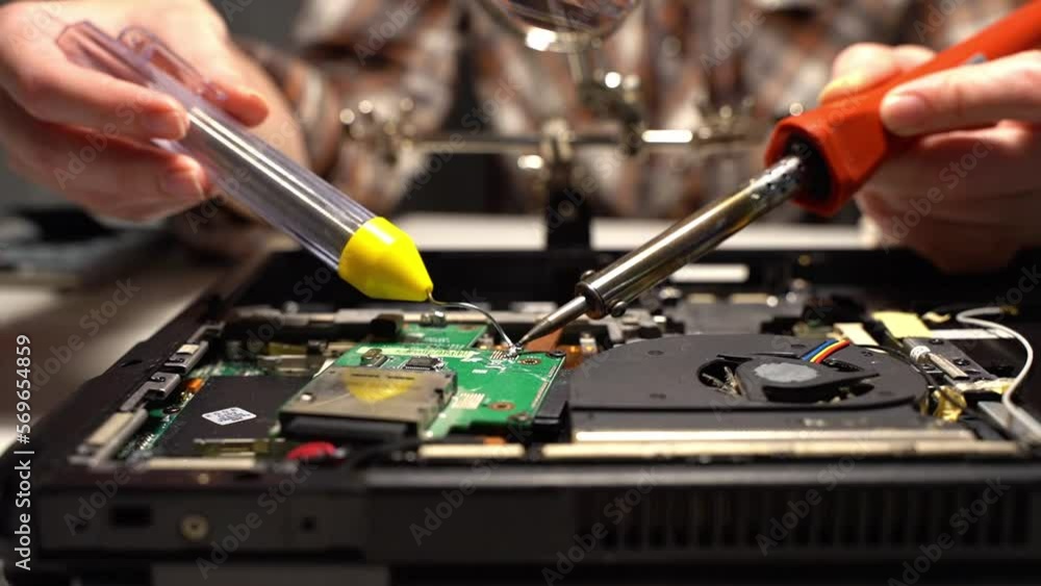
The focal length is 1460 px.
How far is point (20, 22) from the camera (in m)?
0.413
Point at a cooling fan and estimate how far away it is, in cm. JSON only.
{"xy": [743, 376], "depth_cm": 33.2}
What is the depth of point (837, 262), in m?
0.430
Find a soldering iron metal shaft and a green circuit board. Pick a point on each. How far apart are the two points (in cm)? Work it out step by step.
Soldering iron metal shaft: pixel (677, 247), depth ≈ 36.3 cm
Green circuit board: pixel (477, 383), depth ≈ 34.0 cm
Offset across the image ≈ 5.9 cm
Depth offset = 36.3 − 34.0 = 2.3 cm
Distance = √(offset across the image² + depth offset²) = √(5.9² + 2.3²) = 6.3 cm
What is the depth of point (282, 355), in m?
0.375
